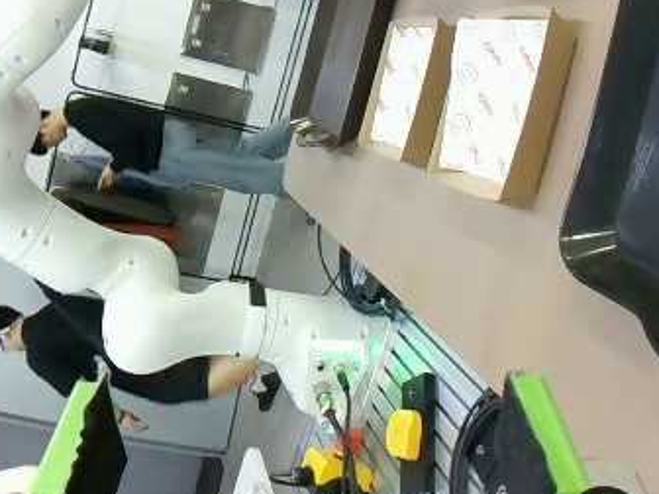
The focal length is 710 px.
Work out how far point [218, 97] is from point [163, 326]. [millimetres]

3535

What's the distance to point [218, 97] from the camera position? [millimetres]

4303

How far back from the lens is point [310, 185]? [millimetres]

1020

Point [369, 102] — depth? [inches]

33.4

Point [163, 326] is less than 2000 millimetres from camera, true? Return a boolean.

true

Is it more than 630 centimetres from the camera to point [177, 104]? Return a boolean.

false

